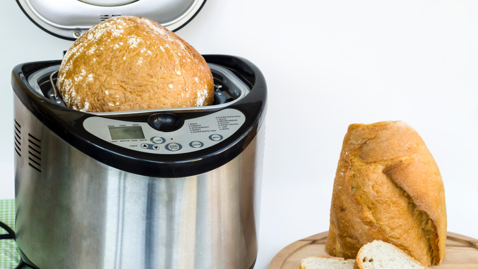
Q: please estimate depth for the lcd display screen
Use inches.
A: 29.5 in
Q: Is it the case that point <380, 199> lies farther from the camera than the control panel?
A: Yes
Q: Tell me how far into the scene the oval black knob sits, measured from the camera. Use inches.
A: 30.5 in
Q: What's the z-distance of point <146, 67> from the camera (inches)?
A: 31.8 in
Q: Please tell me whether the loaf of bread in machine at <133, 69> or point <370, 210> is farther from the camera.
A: Point <370, 210>
